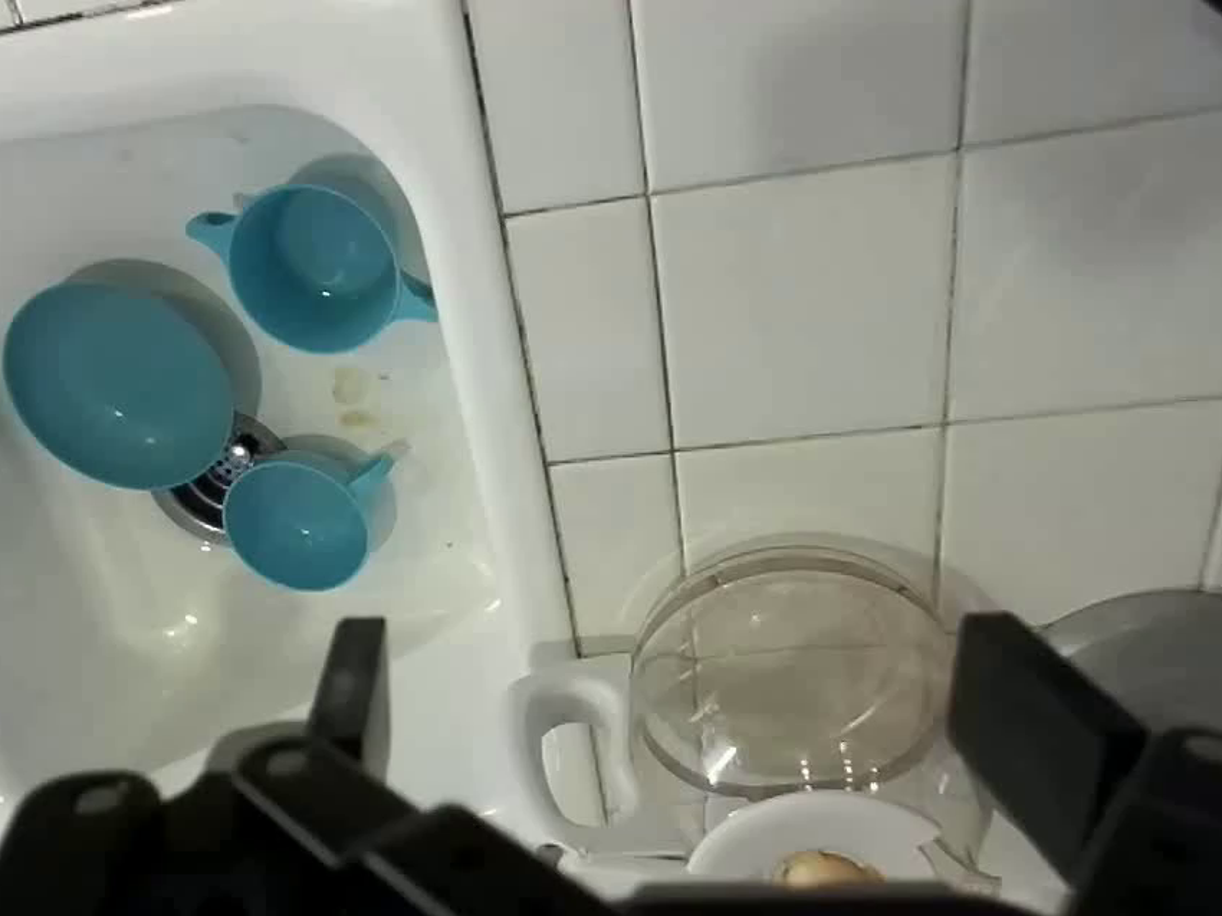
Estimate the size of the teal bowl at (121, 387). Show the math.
True span ≈ 14.3 cm
Opposite edges: (45, 291), (189, 478)
Span in pixels = √((189 − 45)² + (478 − 291)²) = 236 px
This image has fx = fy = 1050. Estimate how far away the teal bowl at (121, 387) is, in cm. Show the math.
Depth = focal length × true span / span in pixels = 1050 × 14.3 / 236 = 63.6 cm
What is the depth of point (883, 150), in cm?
38.5
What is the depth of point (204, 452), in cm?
68.8
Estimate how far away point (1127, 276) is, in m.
0.40
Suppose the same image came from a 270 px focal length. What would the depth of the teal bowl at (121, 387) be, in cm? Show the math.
Depth = focal length × true span / span in pixels = 270 × 14.3 / 236 = 16.4 cm
